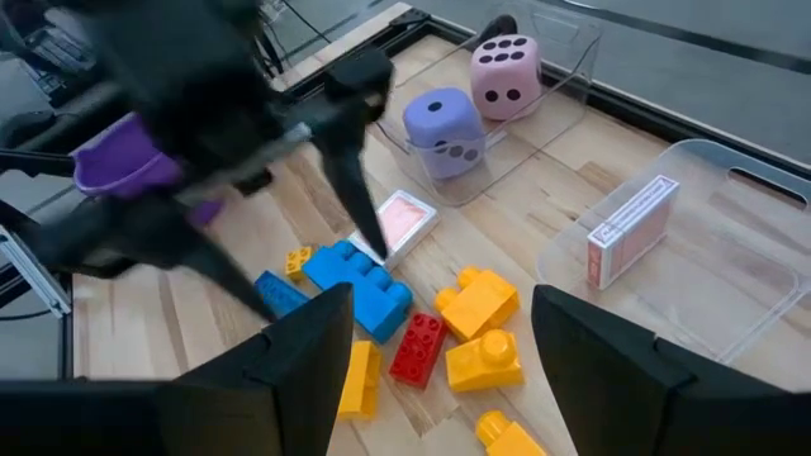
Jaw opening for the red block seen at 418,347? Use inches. 1.4 in
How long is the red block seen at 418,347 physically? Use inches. 2.6 in
